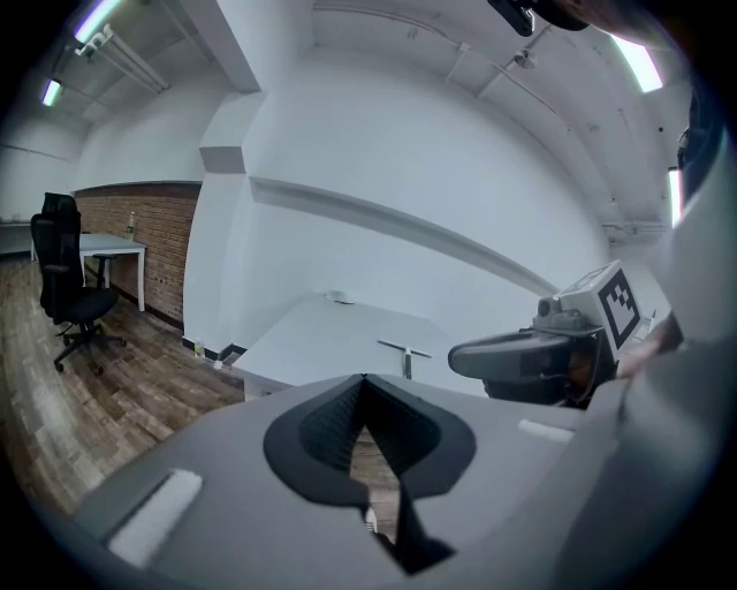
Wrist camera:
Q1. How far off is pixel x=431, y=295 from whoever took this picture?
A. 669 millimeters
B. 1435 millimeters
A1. B

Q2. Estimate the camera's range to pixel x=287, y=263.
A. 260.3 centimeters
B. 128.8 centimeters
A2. B

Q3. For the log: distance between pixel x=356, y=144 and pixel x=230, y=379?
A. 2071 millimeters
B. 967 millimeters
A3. A

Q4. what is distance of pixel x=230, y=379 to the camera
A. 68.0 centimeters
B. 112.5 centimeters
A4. B

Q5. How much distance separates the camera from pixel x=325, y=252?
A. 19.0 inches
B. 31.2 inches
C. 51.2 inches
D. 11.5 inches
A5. C

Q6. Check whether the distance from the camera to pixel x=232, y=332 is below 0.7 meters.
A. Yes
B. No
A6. B

